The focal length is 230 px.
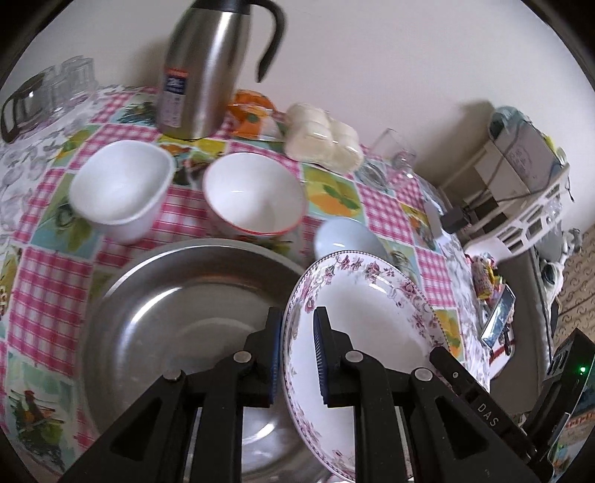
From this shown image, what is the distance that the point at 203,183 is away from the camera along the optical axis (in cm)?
19.9

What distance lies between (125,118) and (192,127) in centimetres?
15.2

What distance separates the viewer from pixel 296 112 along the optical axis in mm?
354

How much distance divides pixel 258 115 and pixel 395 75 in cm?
36.0

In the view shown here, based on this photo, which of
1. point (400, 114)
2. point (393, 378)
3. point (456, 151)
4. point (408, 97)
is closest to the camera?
point (393, 378)

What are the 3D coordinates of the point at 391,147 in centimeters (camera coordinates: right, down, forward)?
(17.9, -20.3, 36.8)

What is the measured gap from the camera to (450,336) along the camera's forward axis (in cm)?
35.2

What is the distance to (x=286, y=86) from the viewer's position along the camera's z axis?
411 millimetres

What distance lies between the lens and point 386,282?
199 mm

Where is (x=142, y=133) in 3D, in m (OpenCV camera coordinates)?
(-0.248, -0.196, 0.266)

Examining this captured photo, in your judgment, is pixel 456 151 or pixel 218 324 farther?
pixel 456 151

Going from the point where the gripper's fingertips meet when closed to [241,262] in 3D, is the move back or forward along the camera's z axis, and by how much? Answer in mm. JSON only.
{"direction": "forward", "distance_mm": 63}

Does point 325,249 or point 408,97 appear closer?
point 325,249

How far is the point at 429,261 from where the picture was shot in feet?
1.380

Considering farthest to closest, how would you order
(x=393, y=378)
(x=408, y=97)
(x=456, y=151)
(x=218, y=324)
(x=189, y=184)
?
(x=456, y=151)
(x=408, y=97)
(x=189, y=184)
(x=218, y=324)
(x=393, y=378)

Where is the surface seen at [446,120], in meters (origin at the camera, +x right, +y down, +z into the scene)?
(0.434, -0.392, 0.471)

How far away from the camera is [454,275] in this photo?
45.3 centimetres

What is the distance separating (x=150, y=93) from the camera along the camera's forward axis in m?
0.313

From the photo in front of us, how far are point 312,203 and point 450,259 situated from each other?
0.392m

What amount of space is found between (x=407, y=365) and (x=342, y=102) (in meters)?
0.545

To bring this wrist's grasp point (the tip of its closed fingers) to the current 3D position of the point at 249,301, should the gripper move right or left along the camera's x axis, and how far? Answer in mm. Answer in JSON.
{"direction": "left", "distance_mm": 42}

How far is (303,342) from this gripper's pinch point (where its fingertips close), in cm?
2.0

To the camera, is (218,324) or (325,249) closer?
(218,324)

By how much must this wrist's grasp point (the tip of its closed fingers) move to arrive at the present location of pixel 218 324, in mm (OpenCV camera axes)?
(-68, 25, 54)

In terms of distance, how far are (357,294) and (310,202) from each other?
19.0 centimetres

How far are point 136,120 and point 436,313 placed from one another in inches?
25.38

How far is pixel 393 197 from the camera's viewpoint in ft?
1.551
